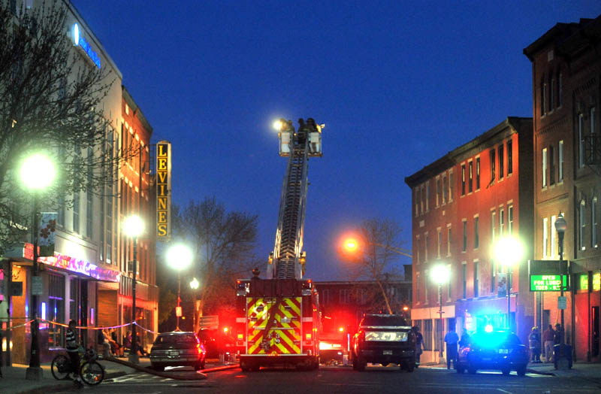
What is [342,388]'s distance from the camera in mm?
24719

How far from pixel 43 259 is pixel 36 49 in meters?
13.1

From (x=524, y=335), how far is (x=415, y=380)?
25574mm

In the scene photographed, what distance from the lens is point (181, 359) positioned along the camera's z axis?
3700cm

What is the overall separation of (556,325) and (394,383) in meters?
16.9

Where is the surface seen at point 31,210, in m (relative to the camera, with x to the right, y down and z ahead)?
(-8.99, 0.46, 34.97)

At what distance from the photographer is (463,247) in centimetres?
6738

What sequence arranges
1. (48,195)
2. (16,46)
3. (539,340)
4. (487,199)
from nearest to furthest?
(16,46) < (48,195) < (539,340) < (487,199)

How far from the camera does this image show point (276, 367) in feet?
131

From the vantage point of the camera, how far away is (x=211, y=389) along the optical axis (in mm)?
24406

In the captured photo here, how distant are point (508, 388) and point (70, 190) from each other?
13131mm

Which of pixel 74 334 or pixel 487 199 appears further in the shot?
pixel 487 199

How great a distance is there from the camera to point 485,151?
62969mm

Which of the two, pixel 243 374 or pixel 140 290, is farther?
pixel 140 290

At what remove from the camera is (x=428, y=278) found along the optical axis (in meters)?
76.2

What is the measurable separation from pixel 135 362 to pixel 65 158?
15.9 metres

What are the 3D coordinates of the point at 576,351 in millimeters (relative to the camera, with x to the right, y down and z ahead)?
(12038, 6731, 45656)

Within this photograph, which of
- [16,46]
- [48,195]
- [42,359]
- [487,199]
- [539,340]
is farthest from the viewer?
[487,199]

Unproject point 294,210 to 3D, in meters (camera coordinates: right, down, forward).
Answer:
(-0.27, 0.55, 43.84)

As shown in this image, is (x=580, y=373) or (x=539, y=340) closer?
(x=580, y=373)

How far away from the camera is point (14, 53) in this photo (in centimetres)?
2430

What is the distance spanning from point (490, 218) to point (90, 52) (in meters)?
26.7

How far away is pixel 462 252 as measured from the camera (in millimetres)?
67438
